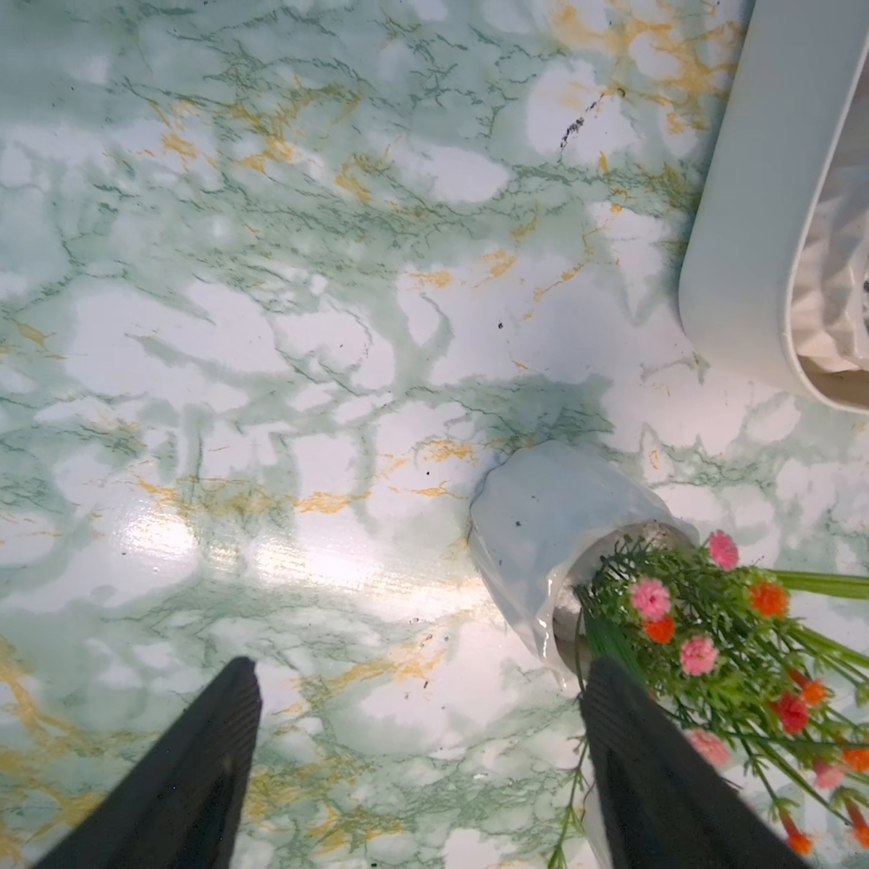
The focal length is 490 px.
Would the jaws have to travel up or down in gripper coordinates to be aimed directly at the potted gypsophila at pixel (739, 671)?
down
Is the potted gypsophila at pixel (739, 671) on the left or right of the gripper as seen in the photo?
right
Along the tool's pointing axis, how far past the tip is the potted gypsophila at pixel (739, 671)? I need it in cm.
about 2.9 centimetres
